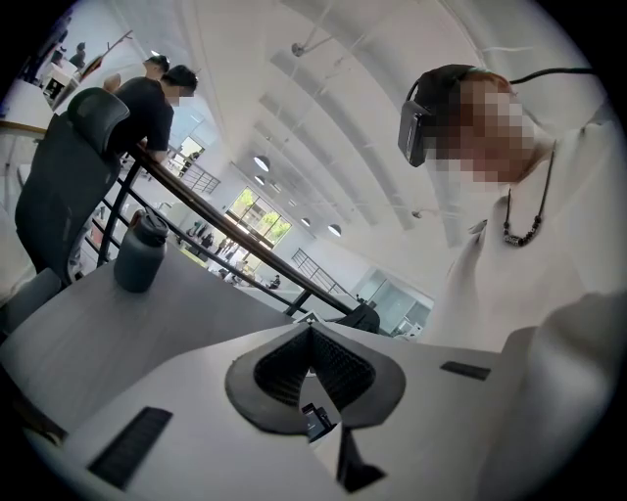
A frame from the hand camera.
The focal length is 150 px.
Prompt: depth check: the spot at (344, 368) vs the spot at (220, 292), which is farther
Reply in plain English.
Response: Between the spot at (344, 368) and the spot at (220, 292), the object deeper in the scene is the spot at (220, 292).

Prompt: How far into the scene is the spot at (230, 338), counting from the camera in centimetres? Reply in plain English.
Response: The depth at the spot at (230, 338) is 44.7 centimeters.

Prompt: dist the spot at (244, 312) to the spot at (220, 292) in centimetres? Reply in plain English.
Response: Straight-line distance, the spot at (244, 312) to the spot at (220, 292): 14.5 centimeters.

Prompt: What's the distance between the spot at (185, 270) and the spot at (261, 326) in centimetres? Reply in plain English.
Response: Taking depth into account, the spot at (185, 270) and the spot at (261, 326) are 42.1 centimeters apart.

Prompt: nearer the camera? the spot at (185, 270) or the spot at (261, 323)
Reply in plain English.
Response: The spot at (185, 270) and the spot at (261, 323) differ in depth, and the closer of them is the spot at (185, 270).

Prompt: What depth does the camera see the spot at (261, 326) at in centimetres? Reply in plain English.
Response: The camera is separated from the spot at (261, 326) by 63.3 centimeters.

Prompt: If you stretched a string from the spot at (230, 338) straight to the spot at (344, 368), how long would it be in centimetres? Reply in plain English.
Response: The spot at (344, 368) lies at a distance from the spot at (230, 338) of about 54.9 centimeters.

